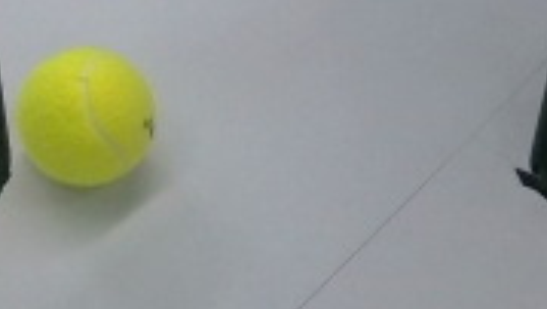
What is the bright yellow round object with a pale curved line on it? It is a tennis ball.
Let me know how far beyond pixel <264, 264> pixel <377, 102> sits along the viewing direction. Give it in metres. Answer in JSON. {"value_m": 0.100}
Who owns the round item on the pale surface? Can't tell from the photo.
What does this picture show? A yellow tennis ball sits on a pale grey surface with a thin dark line across it, and dark gripper parts show at the left and right edges.
